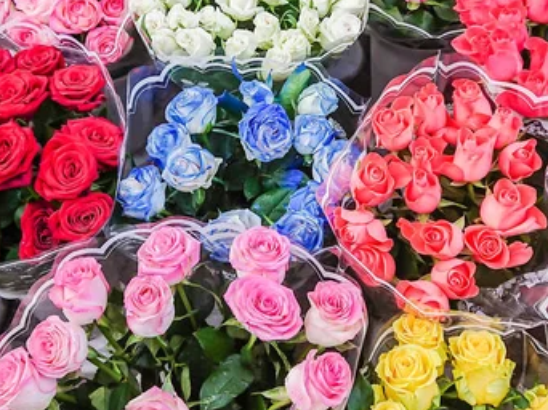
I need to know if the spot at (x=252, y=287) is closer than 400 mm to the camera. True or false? false
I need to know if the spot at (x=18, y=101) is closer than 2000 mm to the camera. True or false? true
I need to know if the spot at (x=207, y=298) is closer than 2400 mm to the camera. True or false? true
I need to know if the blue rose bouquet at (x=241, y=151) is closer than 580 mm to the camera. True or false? false
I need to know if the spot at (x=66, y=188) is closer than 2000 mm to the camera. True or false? true
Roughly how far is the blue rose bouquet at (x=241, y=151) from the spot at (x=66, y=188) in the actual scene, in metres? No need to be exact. 0.21 m
